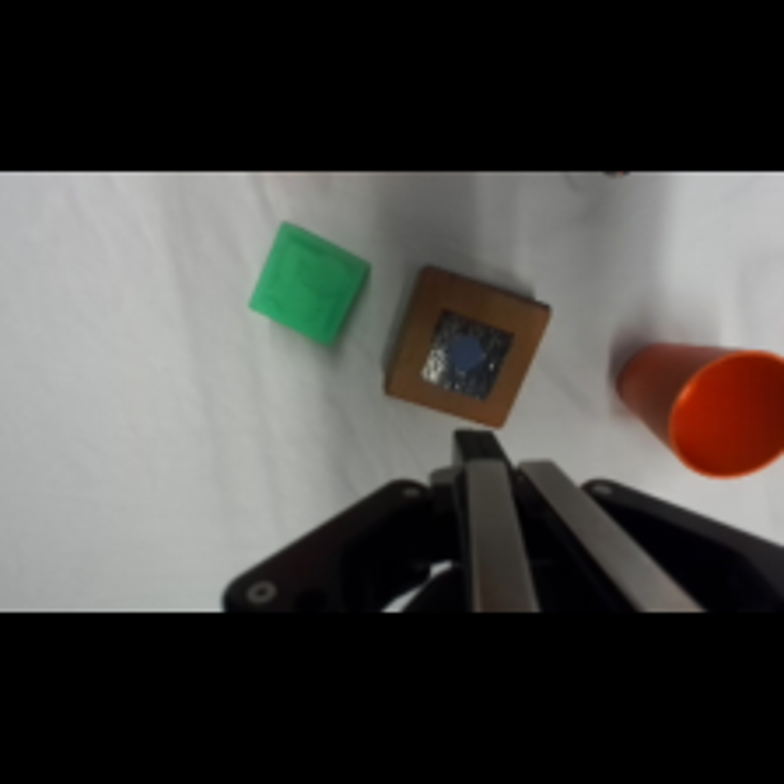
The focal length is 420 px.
### Compare the depth of the green block at [309, 285] and the orange cup at [719, 411]. Which is farther?
The orange cup.

### Would the green block at [309, 285] go between two walls 1 in apart?
No.

### Before I do anything, I need to know how wide the brown block at [439, 292] is. Roughly is fine.
3 in.

### So how far away from us is the brown block at [439, 292] in this picture? Roughly is fine.
11 in.

### Please compute the straight-line distance between the orange cup at [719, 411] and the brown block at [439, 292]. Roughly is fine.
9 in.

